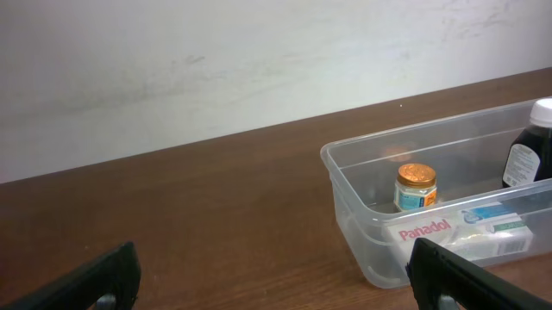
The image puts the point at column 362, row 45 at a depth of 585 millimeters.
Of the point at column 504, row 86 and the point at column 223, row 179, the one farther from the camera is the point at column 504, row 86.
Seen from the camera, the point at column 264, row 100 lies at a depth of 602 millimeters.
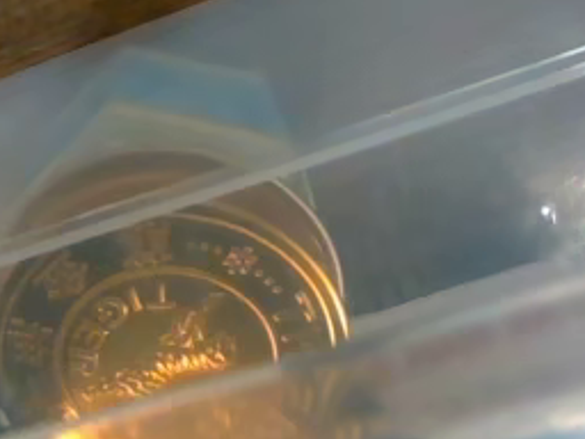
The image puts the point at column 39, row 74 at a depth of 118 millimeters.
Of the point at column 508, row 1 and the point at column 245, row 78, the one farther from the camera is the point at column 508, row 1.
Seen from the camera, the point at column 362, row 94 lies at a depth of 106 millimeters.
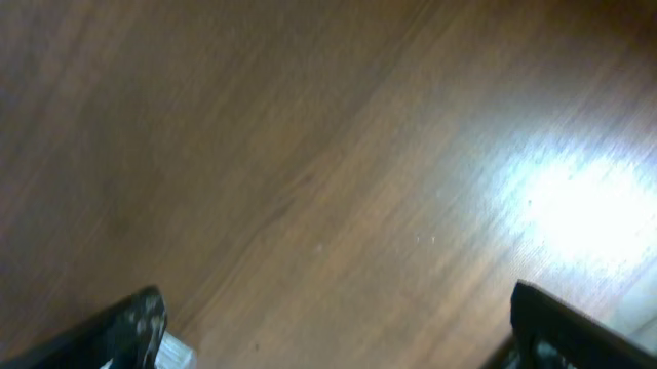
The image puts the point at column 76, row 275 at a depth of 427 millimeters.
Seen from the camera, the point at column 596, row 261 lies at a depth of 389 millimeters.
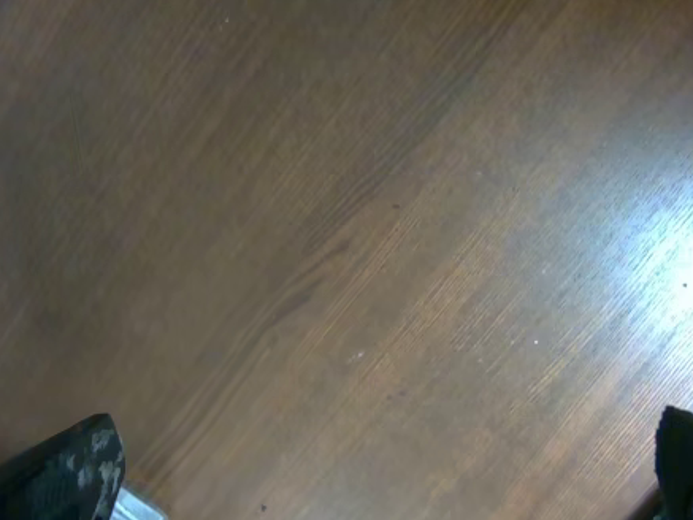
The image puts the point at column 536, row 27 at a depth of 366 millimeters.
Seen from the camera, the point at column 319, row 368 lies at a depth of 411 millimeters.
